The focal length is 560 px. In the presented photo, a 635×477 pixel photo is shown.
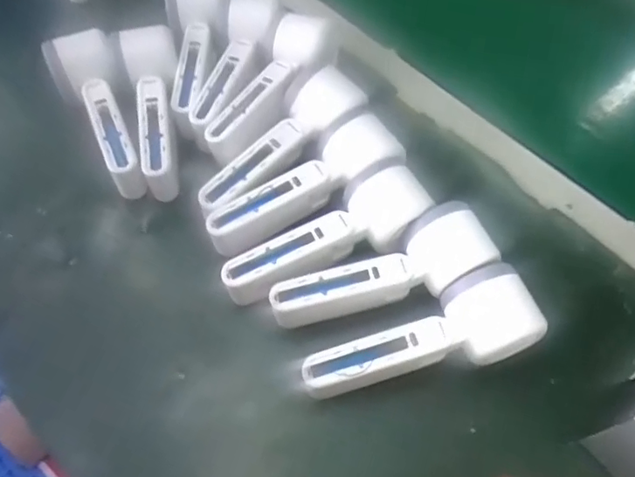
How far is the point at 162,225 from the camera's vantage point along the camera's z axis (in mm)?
451

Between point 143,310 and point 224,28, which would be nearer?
point 143,310

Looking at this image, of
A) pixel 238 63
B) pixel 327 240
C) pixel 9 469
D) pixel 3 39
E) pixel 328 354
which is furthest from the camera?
pixel 9 469

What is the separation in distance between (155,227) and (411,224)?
8.04 inches

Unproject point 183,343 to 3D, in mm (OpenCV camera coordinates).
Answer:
(-99, 78, 413)

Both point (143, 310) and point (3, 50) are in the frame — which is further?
point (3, 50)

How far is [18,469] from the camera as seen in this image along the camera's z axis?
954 millimetres

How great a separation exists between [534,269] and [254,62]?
0.936ft

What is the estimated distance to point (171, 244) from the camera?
45.3 cm

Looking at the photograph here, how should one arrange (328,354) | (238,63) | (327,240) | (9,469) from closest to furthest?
(328,354) → (327,240) → (238,63) → (9,469)

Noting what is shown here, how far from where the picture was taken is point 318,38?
18.94 inches

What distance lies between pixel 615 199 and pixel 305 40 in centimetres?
53.3

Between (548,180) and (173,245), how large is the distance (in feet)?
1.059

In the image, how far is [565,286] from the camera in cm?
41.6

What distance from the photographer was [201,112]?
17.63 inches

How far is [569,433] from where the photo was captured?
1.235ft

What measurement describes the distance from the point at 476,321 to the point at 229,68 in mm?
290

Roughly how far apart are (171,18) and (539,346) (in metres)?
0.417

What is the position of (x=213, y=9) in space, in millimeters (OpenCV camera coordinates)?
(-95, -209, 508)

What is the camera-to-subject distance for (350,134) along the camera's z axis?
0.436m

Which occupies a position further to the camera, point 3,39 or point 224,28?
point 3,39

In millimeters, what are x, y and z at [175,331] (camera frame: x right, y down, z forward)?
(-108, 70, 422)

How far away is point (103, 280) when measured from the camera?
42.3cm
